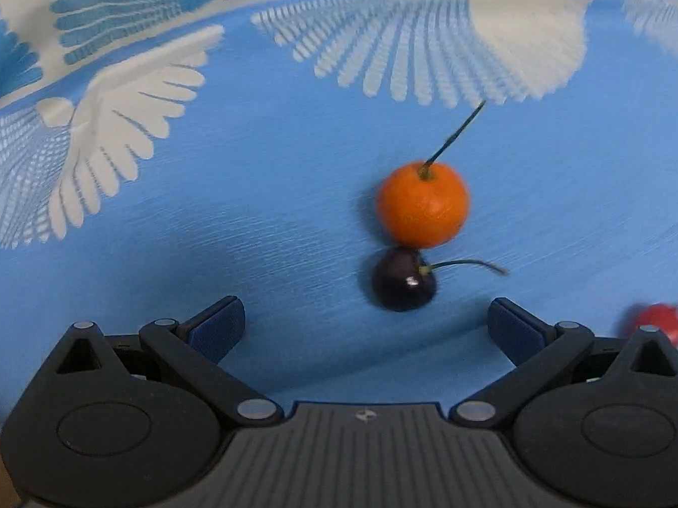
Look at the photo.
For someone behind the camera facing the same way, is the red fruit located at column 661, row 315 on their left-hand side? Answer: no
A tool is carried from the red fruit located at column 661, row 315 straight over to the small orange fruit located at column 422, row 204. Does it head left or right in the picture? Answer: left
